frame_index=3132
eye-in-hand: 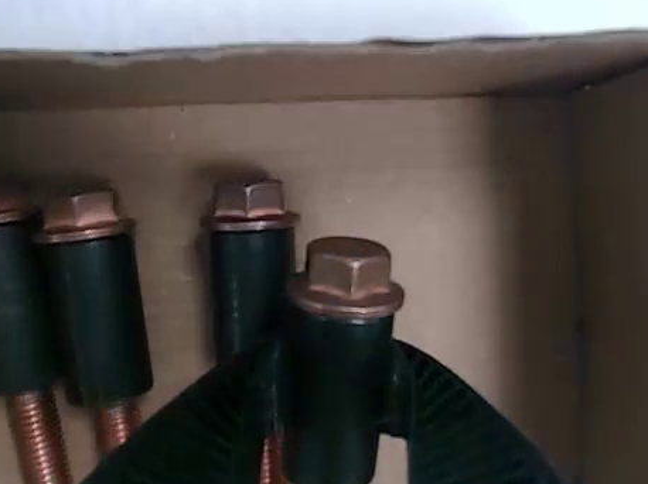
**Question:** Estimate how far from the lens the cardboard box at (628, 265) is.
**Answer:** The depth of the cardboard box at (628, 265) is 11.7 cm.

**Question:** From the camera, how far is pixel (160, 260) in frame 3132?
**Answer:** Pixel (160, 260) in frame 3132 sits 14.3 cm from the camera.

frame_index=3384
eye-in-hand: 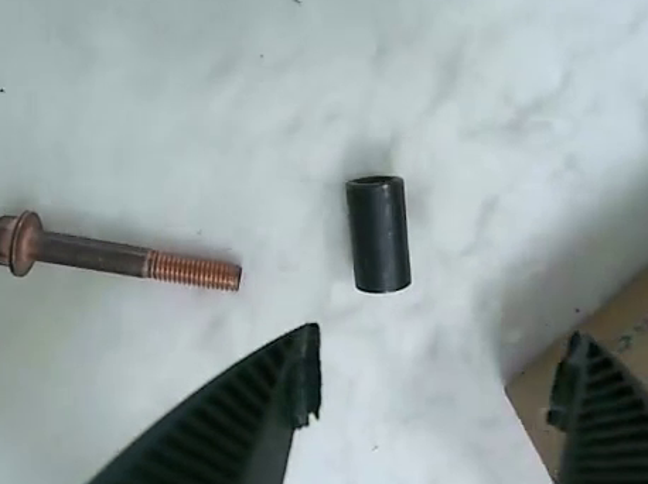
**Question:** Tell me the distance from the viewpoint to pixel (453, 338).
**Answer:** Seen from the camera, pixel (453, 338) lies at a depth of 21.1 cm.

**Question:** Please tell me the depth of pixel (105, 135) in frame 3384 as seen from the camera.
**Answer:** Looking through the camera, pixel (105, 135) in frame 3384 is about 19.8 cm away.

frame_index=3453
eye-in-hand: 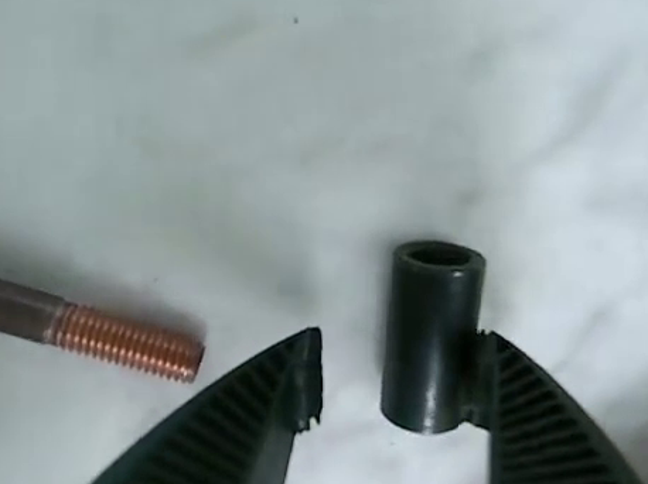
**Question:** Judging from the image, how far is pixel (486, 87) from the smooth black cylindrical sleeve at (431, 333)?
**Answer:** As the crow flies, pixel (486, 87) to the smooth black cylindrical sleeve at (431, 333) is 4.6 cm.

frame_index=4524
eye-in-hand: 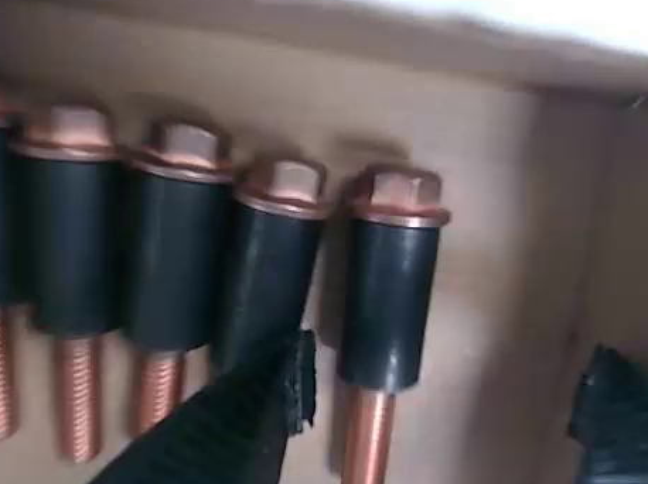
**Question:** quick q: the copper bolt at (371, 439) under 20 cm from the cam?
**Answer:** yep

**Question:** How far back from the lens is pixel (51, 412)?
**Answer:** From the viewpoint of this photo, pixel (51, 412) is 14.5 cm away.

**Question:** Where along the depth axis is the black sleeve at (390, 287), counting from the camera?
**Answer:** From where the picture was taken, the black sleeve at (390, 287) is about 12.2 cm away.

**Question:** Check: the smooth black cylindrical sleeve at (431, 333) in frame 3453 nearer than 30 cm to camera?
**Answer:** yep

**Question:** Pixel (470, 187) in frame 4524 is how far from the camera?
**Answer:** The camera sees pixel (470, 187) in frame 4524 at a depth of 13.2 cm.

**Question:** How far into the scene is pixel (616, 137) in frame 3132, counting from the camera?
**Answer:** Pixel (616, 137) in frame 3132 sits 11.9 cm from the camera.

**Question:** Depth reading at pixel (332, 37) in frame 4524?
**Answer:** From the lens, pixel (332, 37) in frame 4524 is about 10.8 cm away.

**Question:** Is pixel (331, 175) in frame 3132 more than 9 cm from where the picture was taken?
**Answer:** yep

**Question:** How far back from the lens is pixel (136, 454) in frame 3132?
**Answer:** Pixel (136, 454) in frame 3132 appears at a camera distance of 9.5 cm.

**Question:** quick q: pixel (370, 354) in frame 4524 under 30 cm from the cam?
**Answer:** yep

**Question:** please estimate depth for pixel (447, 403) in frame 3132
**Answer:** The distance from the camera to pixel (447, 403) in frame 3132 comes out to 10.7 cm.

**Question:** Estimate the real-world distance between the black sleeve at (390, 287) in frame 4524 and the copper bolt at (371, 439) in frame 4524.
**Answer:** Taking depth into account, the black sleeve at (390, 287) in frame 4524 and the copper bolt at (371, 439) in frame 4524 are 3.7 cm apart.

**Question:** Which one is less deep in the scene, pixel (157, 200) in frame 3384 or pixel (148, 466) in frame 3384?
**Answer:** Between pixel (157, 200) in frame 3384 and pixel (148, 466) in frame 3384, the lens is nearest to pixel (148, 466) in frame 3384.

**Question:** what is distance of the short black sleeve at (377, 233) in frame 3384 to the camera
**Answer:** The range from the camera to the short black sleeve at (377, 233) in frame 3384 is 18.8 cm.

